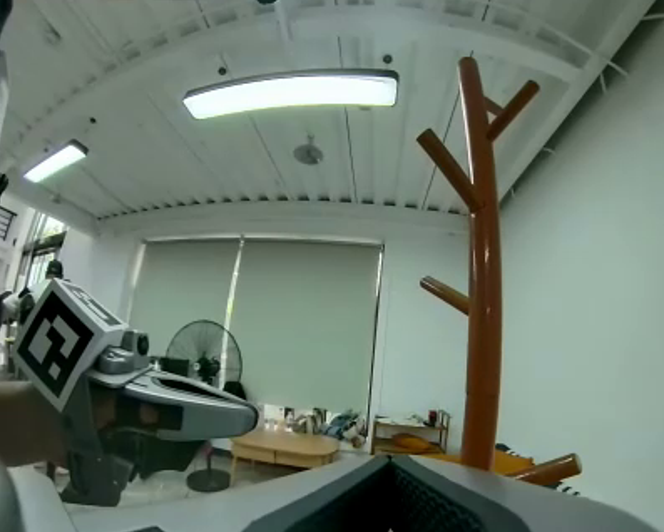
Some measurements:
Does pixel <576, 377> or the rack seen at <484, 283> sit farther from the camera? Pixel <576, 377>
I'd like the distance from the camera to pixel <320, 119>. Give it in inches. 76.4 in
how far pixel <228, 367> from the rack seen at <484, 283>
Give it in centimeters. 233.6 cm
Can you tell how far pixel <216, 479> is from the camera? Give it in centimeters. 171.5 cm
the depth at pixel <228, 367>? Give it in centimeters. 210.5 cm
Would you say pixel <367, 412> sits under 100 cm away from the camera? No
